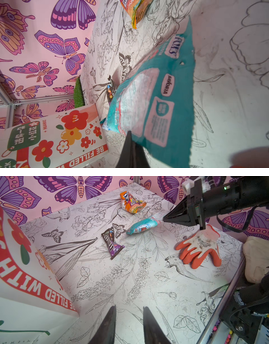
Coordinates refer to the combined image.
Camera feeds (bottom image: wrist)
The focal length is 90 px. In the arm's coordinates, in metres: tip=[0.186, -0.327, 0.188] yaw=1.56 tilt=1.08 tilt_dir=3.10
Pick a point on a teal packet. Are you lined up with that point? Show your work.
Teal packet: at (143, 225)
Where the gripper would land, going straight down: (126, 322)
Error right in the image ≈ 0.051 m
Error up in the image ≈ 0.257 m
Image right, in the arm's axes = (cos(yaw), sin(yaw)) = (cos(1.56), sin(1.56)) = (0.011, 1.000)
Image up, in the arm's axes = (-sin(yaw), cos(yaw)) = (-1.000, 0.011)
Move = error right × image right + error up × image up = 0.051 × (0.011, 1.000) + 0.257 × (-1.000, 0.011) = (-0.256, 0.054) m
Goal = tip + move = (0.186, -0.327) + (-0.256, 0.054) = (-0.070, -0.273) m
Distance to move = √((-0.256)² + 0.054²) = 0.262 m
Lined up (within 0.02 m)? 0.262 ≥ 0.02, so no
